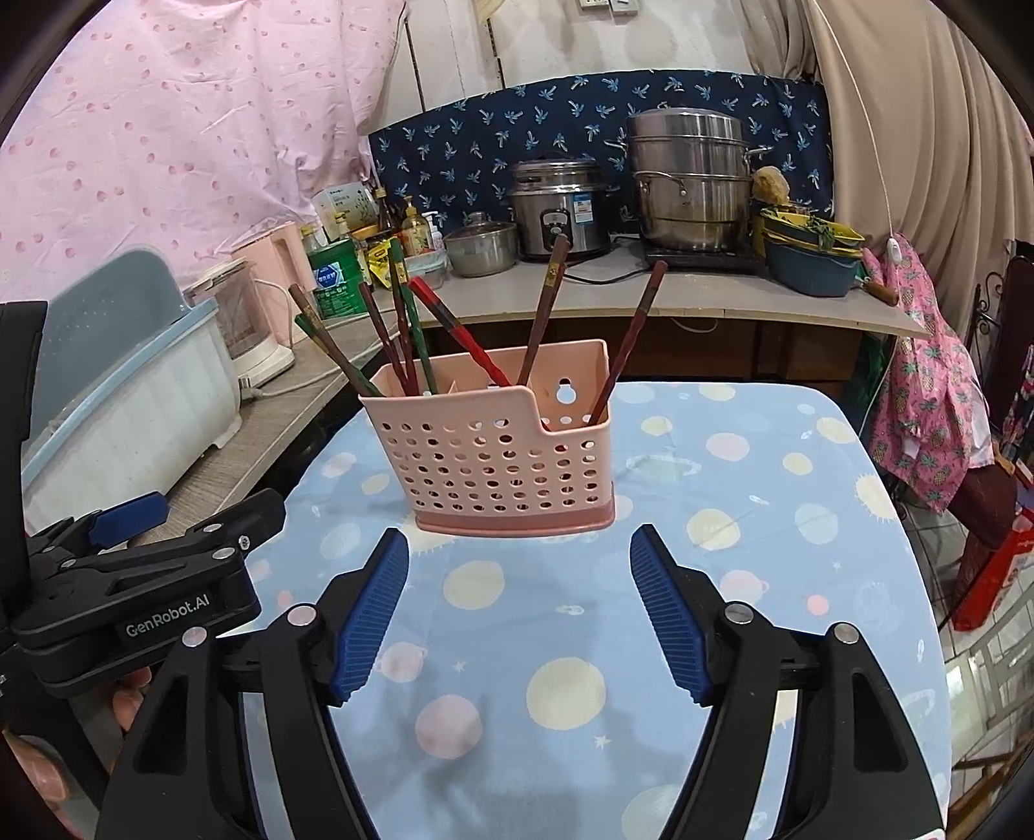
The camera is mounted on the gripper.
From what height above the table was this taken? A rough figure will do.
11 inches
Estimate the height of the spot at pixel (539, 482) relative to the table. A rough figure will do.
2 inches
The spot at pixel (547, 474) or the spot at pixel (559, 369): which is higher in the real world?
the spot at pixel (559, 369)
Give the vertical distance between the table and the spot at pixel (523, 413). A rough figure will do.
5 inches
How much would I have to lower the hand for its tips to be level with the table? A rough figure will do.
7 inches
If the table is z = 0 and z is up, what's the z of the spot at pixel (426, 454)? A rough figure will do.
4 inches
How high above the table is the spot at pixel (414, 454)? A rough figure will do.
4 inches
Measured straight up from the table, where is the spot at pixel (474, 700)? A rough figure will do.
0 inches
